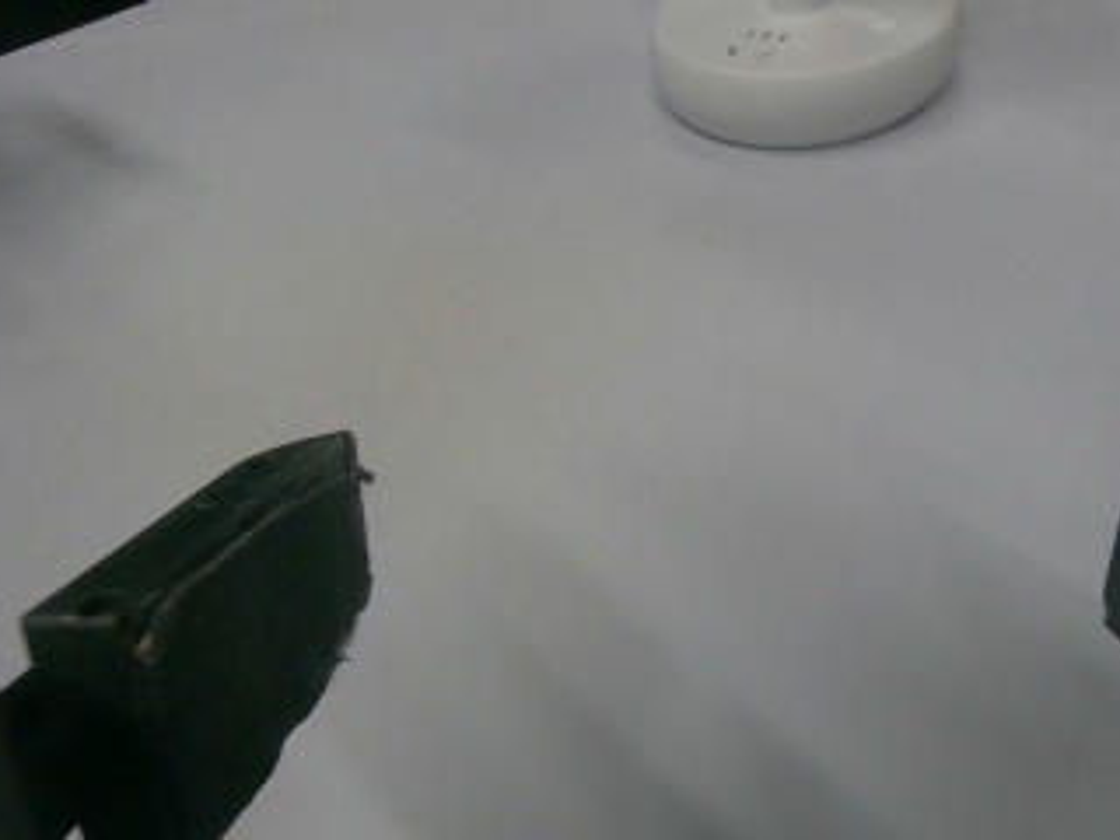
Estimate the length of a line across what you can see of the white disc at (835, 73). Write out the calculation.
Physical span ≈ 10.4 cm
Endpoints: (656, 73), (946, 73)
Apparent span = 946 - 656 = 290 px
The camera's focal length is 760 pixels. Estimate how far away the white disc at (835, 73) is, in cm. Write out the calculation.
Distance = focal length * physical span / apparent span = 760 * 10.4 / 290 = 27.3 cm
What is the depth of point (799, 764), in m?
0.14
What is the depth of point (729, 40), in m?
0.28
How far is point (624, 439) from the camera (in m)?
0.20
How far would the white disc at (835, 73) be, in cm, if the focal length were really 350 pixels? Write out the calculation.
Distance = focal length * physical span / apparent span = 350 * 10.4 / 290 = 12.6 cm
